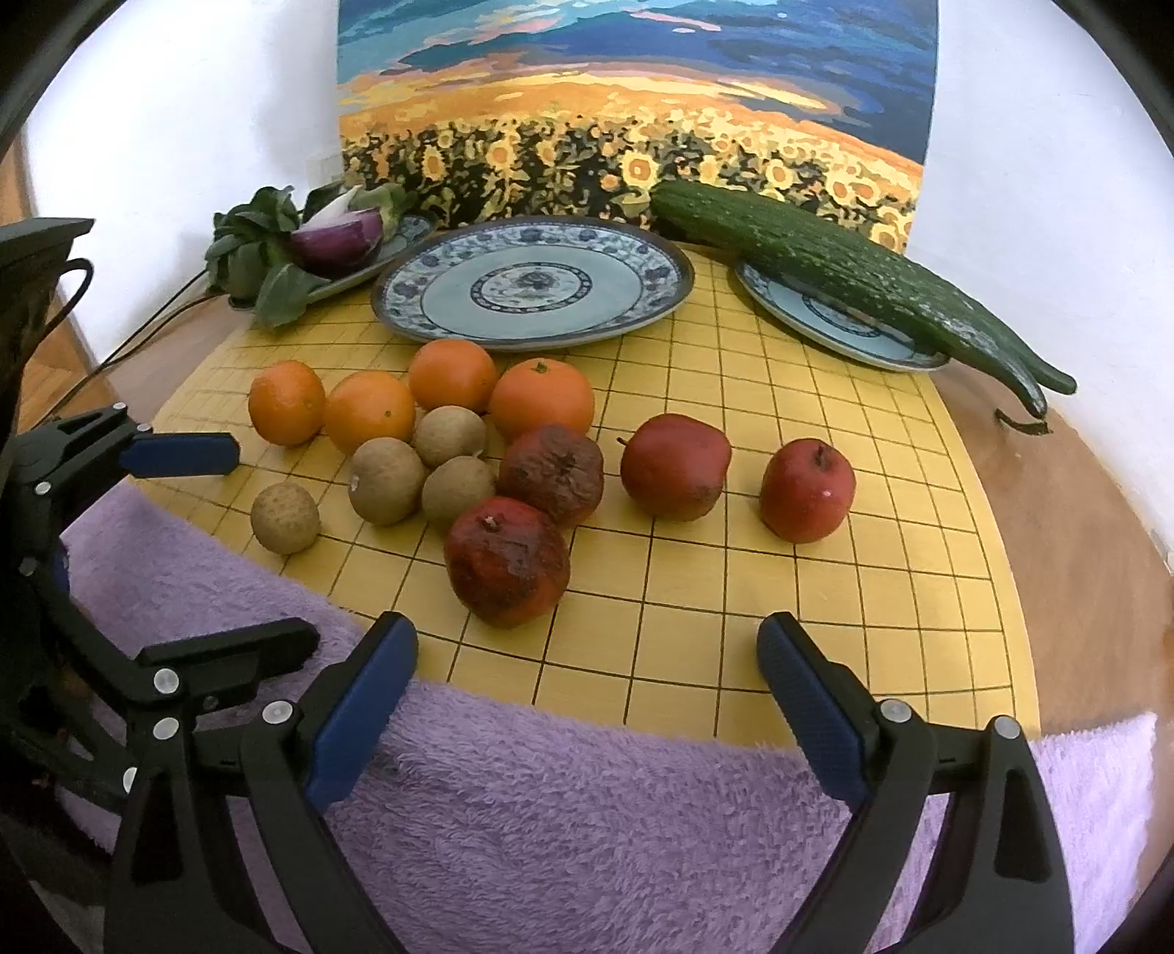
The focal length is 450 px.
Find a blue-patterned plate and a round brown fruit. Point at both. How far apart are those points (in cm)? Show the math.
Blue-patterned plate: pixel (532, 282), depth ≈ 23.5 cm
Round brown fruit: pixel (507, 558), depth ≈ 10.0 cm
Difference across the image ≈ 13.3 cm
Depth difference = 23.5 - 10.0 = 13.5 cm
Distance = sqrt(difference across the image^2 + depth difference^2) = sqrt(13.3^2 + 13.5^2) = 19.0 cm
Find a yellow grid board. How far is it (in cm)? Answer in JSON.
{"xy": [910, 597], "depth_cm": 12.2}
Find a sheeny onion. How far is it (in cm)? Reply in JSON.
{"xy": [332, 246], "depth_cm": 21.3}
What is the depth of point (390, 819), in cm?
7.8
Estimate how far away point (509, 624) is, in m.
0.109
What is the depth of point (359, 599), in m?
0.123
